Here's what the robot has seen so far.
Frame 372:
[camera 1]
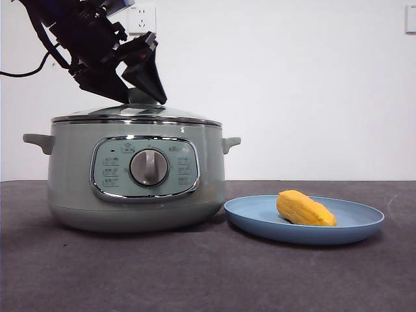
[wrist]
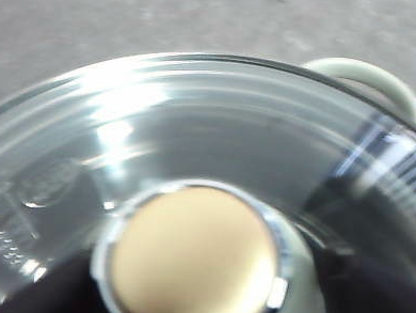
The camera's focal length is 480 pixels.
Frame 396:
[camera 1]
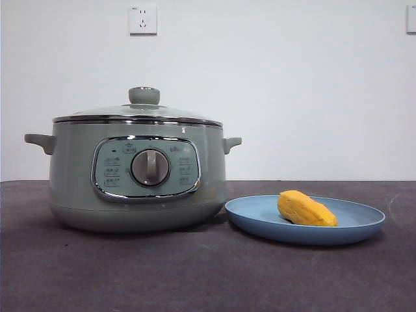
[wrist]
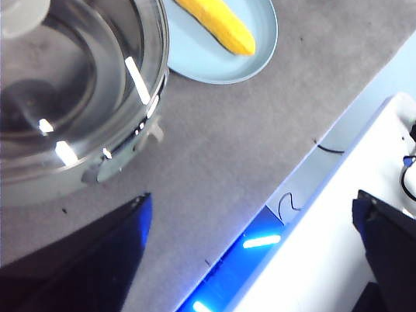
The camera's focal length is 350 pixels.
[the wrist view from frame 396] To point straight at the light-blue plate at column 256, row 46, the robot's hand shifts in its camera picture up.
